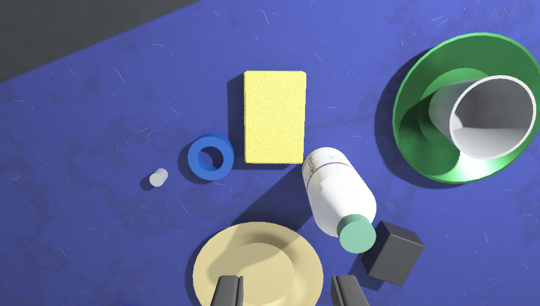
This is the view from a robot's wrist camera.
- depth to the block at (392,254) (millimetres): 434
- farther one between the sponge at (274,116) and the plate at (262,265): plate
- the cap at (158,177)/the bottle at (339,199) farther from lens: cap
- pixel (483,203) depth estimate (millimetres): 455
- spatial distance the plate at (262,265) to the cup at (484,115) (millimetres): 340
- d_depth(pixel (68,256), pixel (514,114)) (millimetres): 115
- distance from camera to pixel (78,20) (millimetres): 1270
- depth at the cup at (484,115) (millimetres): 399
